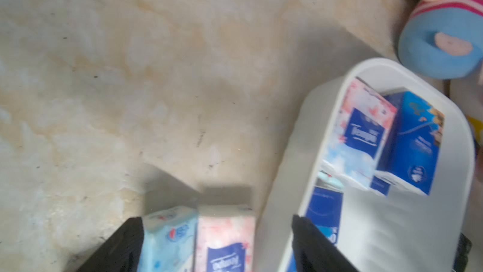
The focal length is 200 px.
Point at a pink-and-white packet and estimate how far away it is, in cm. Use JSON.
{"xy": [225, 229], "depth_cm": 16.5}
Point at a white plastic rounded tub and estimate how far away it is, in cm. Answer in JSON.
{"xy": [400, 231], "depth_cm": 19.4}
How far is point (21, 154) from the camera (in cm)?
15.9
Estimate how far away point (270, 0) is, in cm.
21.8
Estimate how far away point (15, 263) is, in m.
0.154
